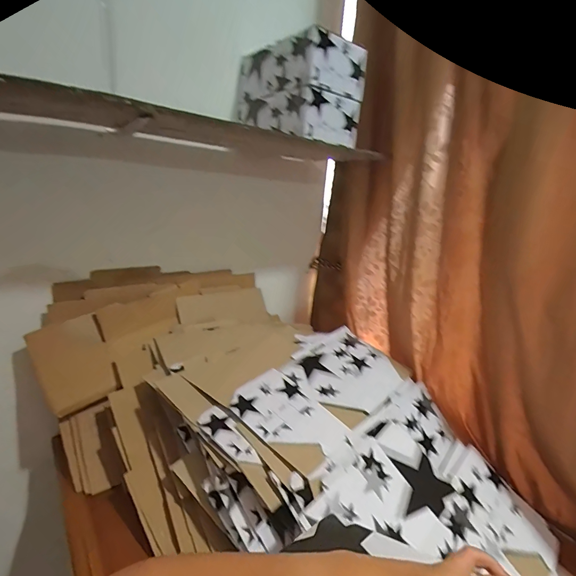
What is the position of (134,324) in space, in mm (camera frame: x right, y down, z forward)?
(-364, 88, 870)

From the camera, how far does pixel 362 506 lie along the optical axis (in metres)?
0.548

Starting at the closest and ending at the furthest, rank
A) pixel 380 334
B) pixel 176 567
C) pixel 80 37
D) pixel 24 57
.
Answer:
1. pixel 176 567
2. pixel 24 57
3. pixel 80 37
4. pixel 380 334

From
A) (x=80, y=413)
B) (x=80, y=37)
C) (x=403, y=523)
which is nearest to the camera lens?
(x=403, y=523)

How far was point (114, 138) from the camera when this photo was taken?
2.590ft

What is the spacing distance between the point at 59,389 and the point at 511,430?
1.029 m

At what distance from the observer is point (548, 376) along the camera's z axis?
677 millimetres

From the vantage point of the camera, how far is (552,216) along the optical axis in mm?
607

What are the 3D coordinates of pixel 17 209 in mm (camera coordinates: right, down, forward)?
(-348, -101, 471)

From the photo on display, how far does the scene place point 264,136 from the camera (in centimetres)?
90.0

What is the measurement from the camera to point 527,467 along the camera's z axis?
78.9cm

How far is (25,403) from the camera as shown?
857 mm

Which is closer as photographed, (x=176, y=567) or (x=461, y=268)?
(x=176, y=567)

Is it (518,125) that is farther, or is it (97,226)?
(97,226)

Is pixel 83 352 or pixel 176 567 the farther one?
pixel 83 352

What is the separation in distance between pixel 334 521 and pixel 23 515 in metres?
0.898

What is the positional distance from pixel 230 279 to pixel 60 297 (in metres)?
0.412

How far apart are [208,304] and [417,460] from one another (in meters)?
0.615

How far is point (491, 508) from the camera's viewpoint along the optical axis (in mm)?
638

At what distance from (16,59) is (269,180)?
657mm

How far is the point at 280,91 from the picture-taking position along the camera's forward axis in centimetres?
76.2

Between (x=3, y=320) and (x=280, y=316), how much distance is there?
693mm

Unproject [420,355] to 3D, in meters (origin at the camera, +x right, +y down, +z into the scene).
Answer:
(0.300, 0.154, 0.830)
